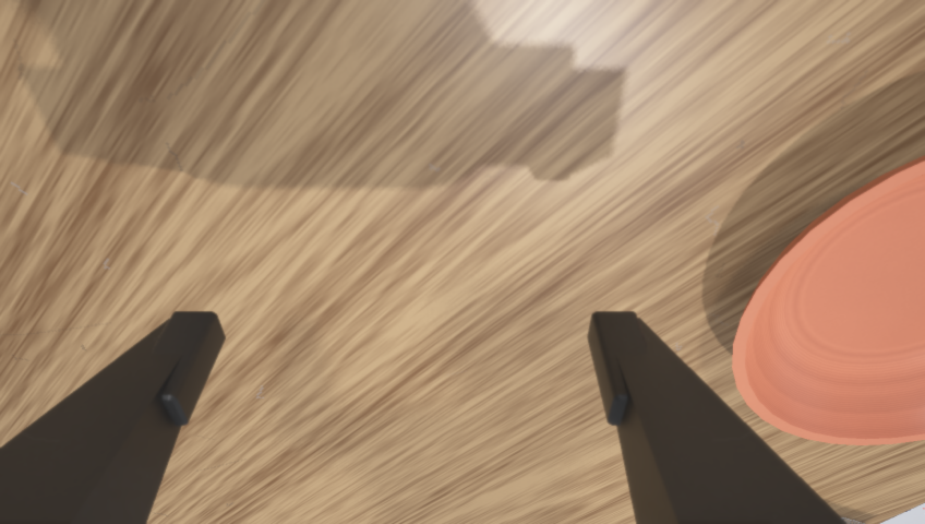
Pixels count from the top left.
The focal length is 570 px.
Camera view: pixel x=866, y=99 left or right of the gripper?
Right.

what is distance of pixel x=866, y=99 to the camera
Approximately 0.118 meters.

In which lateral direction, left or right, does pixel x=86, y=92 sit relative to the gripper?
Left.

how far away is pixel x=86, y=92 from the camera in this shot
Approximately 0.117 meters.

Pixel x=437, y=445 sideways from the fingers: how far?
0.002 meters right.

Forward gap along the tool axis between gripper tips and pixel x=437, y=445?
Approximately 0.040 meters.

